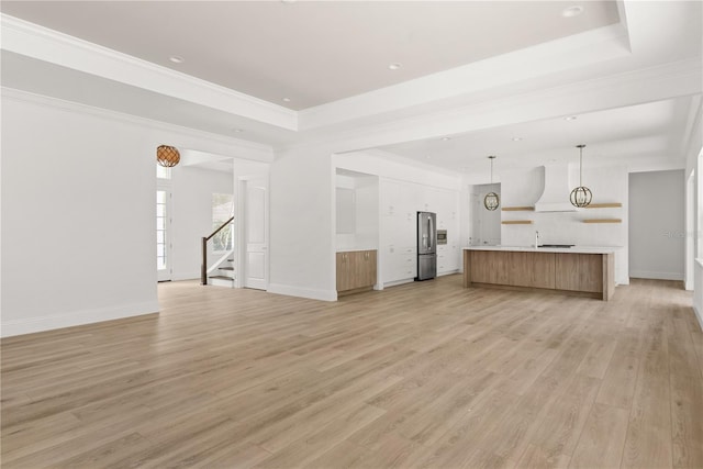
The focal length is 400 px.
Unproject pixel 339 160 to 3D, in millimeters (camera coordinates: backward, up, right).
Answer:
(-6891, 1274, -200)

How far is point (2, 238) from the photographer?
4410 millimetres

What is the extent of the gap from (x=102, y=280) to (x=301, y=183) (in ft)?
11.1

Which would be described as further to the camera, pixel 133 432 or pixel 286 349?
pixel 286 349

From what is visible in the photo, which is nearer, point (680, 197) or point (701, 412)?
point (701, 412)

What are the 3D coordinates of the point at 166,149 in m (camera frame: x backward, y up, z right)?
(-6.17, 1.31, -2.87)

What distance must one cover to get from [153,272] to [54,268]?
1206 millimetres

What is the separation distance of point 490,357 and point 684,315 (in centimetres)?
369

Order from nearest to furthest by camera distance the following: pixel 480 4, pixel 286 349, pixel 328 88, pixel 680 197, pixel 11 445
pixel 11 445 → pixel 480 4 → pixel 286 349 → pixel 328 88 → pixel 680 197

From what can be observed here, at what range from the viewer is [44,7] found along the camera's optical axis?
3285mm

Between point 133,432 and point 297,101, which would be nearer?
point 133,432

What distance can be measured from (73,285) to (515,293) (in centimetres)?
700

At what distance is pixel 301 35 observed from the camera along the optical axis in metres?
3.77

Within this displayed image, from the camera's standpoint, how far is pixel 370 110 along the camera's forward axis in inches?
208

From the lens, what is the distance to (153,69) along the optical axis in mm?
4387

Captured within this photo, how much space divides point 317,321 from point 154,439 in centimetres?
301

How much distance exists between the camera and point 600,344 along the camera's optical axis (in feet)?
13.3

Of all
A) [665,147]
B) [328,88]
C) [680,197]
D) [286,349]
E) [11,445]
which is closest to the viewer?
[11,445]

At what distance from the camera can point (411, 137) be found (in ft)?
18.1

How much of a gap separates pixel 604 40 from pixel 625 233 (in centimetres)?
681

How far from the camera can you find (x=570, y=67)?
381 cm

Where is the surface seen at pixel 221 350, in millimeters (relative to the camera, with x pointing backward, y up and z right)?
(-3859, -1129, -1263)

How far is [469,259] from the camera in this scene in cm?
830
